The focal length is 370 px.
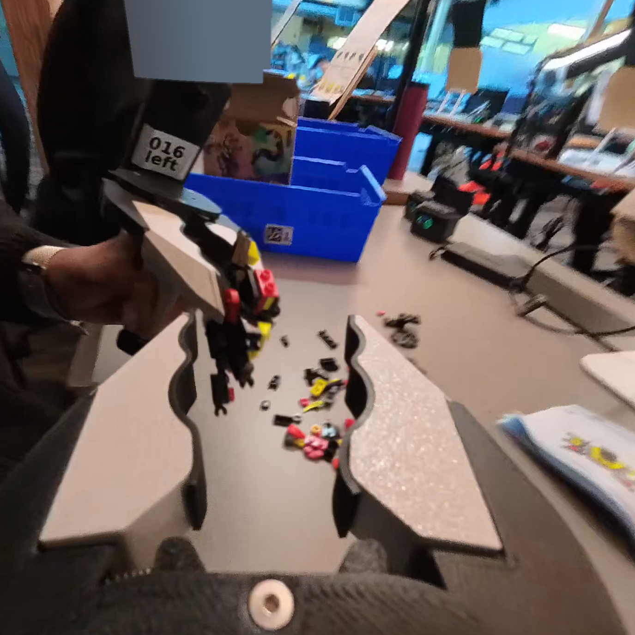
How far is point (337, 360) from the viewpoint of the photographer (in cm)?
38.3

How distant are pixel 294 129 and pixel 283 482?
504mm

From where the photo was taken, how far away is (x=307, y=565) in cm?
20.9

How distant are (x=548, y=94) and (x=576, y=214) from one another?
1.896 feet

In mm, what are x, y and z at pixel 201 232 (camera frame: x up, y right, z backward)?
(57, -81, -251)

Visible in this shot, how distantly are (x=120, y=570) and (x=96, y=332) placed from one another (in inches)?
14.31

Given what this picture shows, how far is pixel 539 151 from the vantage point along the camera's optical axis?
6.761 ft

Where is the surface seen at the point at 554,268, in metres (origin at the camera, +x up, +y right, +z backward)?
(0.082, 0.412, -0.730)

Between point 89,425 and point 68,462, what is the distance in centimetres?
1.0

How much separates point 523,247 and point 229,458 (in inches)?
29.79

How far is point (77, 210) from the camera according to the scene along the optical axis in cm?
99.0

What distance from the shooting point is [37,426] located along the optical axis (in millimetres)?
222

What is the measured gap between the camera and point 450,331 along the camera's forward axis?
1.561 feet

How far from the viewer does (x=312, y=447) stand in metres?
0.28

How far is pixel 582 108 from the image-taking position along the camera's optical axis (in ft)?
6.08

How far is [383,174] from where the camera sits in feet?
3.06

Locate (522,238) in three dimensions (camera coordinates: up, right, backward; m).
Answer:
(0.481, 1.263, -2.588)

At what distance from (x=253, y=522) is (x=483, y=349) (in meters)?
0.33
